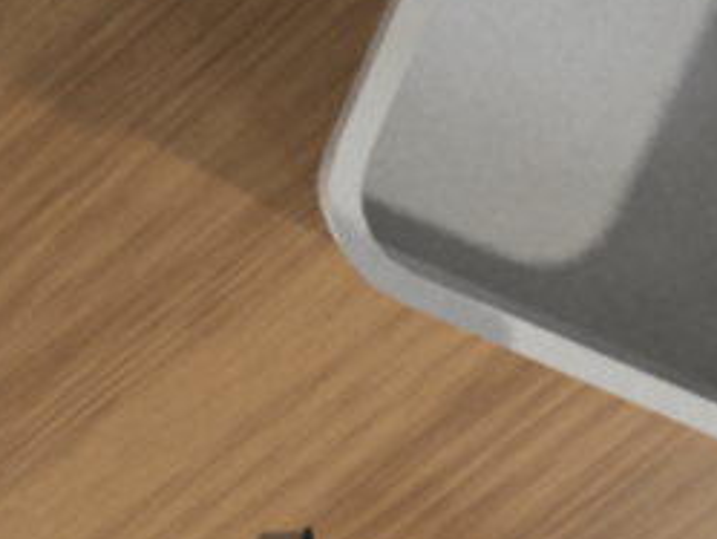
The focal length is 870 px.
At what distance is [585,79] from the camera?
0.675 ft

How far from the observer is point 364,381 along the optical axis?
213 mm

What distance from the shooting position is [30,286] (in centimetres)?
20.4

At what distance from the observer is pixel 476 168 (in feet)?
0.677

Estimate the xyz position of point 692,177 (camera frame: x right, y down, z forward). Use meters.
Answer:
(0.077, -0.021, 0.210)

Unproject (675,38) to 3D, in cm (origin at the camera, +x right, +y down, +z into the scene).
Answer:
(7.1, -5.2, 20.6)

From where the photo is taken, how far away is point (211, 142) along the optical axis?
20.4 centimetres

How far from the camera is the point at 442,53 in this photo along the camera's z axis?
20.2 cm

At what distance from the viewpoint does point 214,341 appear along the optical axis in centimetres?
20.9

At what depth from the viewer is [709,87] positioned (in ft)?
0.683

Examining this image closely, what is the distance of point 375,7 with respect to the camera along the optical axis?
0.203m

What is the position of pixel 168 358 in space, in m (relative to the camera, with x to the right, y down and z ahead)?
(-0.046, 0.022, 0.209)
